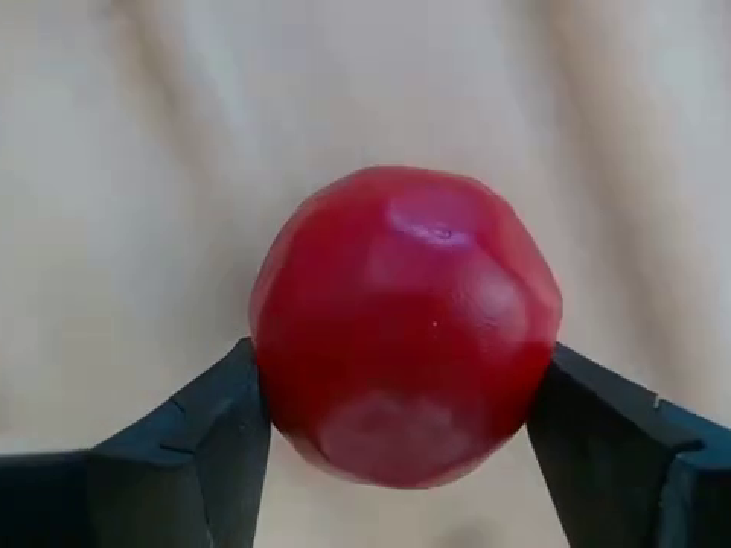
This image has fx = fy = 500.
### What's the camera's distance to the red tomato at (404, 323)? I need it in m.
0.080 metres

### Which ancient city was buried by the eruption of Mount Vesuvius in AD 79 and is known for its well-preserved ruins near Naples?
The city was Pompeii.

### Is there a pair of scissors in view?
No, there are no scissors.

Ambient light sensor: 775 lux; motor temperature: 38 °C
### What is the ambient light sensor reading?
The ambient light sensor reads 775 lux.

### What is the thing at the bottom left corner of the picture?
A dark gripper finger

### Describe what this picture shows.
A shiny, round red object that looks like a tomato sits between two dark gripper fingers, with a blurry pale surface behind it.

